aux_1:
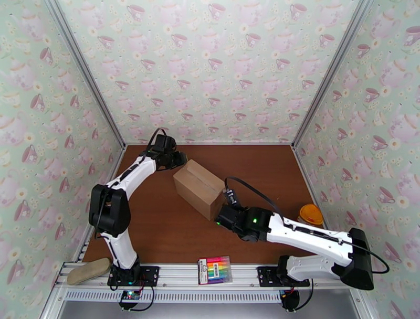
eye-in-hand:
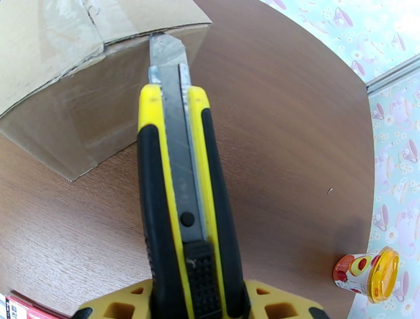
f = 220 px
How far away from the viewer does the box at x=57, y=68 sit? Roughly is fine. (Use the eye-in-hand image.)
3 inches
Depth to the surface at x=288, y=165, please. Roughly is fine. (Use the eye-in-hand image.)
12 inches
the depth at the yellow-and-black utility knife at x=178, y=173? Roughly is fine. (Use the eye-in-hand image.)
3 inches
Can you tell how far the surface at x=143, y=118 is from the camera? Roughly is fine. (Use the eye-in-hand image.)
3 inches
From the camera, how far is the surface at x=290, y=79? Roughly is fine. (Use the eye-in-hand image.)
13 inches
